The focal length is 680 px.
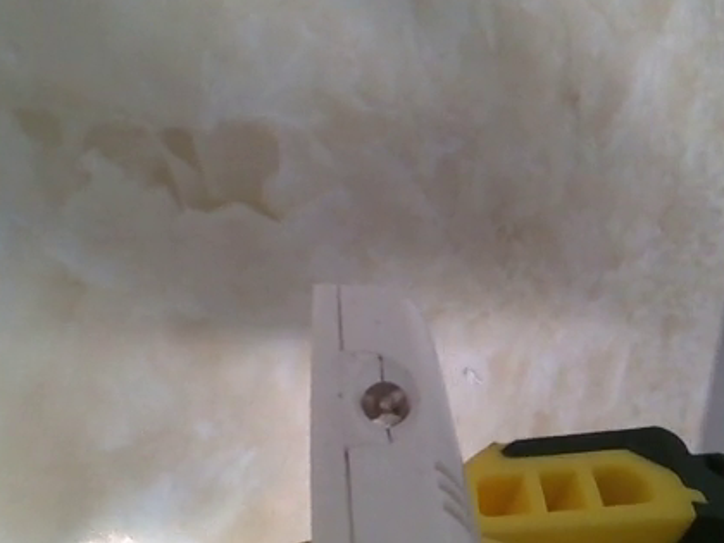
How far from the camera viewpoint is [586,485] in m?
0.132

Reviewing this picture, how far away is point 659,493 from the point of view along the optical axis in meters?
0.128

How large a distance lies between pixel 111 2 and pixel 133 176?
1.59 inches

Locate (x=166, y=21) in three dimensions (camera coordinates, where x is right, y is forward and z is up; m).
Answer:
(-0.049, 0.178, 0.063)

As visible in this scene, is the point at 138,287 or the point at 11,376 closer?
the point at 11,376

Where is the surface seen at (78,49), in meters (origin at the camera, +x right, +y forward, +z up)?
(-0.065, 0.162, 0.051)

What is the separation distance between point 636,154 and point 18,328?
0.373m

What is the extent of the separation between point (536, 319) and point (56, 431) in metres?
0.247

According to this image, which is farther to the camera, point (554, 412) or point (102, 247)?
point (554, 412)

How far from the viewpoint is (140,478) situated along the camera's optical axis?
183mm

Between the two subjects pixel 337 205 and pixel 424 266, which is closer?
pixel 337 205

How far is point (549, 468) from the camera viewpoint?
0.136 m

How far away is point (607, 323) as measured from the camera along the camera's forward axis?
0.419 meters

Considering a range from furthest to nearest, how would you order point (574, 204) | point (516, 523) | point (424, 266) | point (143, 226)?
1. point (574, 204)
2. point (424, 266)
3. point (143, 226)
4. point (516, 523)

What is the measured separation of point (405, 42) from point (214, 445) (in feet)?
0.504

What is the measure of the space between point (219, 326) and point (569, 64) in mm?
235

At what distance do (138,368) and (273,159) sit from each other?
0.240ft

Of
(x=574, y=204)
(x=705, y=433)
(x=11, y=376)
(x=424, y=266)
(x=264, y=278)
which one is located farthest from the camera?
(x=705, y=433)

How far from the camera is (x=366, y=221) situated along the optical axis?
24.2cm

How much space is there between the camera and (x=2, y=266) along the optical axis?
15.3 cm

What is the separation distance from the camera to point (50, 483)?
0.540 feet

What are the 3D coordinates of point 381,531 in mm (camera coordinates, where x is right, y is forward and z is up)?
(2, 59, -23)

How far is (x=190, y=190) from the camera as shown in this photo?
188 mm
